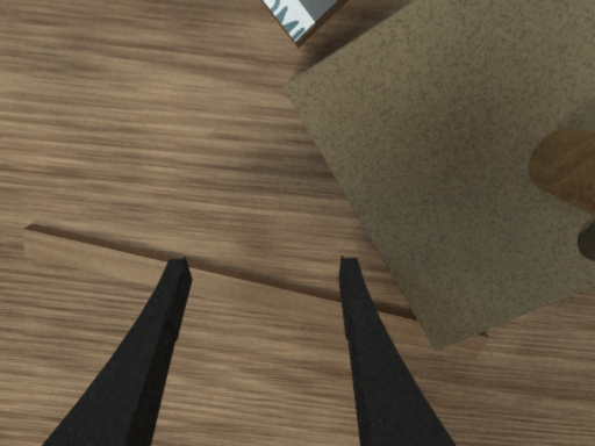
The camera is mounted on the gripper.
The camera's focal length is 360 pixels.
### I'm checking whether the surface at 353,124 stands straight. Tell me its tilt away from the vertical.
90°

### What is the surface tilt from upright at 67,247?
90°

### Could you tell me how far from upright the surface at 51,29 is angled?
90°

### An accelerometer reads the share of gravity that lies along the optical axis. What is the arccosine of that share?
23°

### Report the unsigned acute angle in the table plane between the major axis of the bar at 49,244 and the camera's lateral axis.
15°

